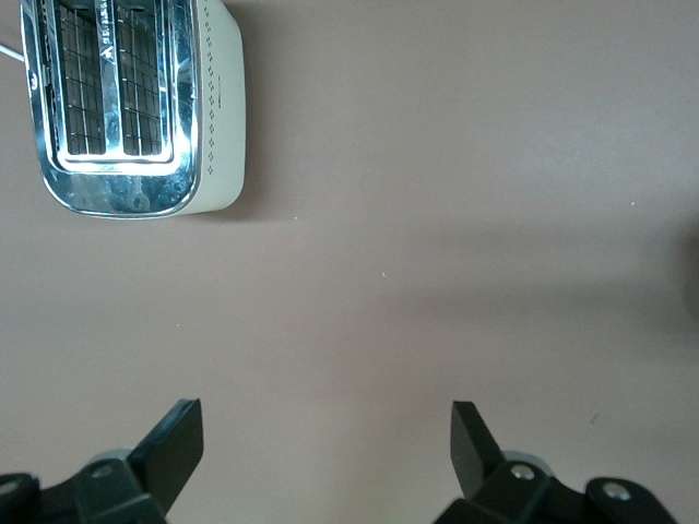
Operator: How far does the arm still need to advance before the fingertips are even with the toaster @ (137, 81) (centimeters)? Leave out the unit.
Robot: 25.8
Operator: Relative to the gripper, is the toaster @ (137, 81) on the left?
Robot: Yep
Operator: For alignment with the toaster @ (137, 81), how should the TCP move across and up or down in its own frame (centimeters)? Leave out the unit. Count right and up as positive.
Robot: -19.7, 21.8
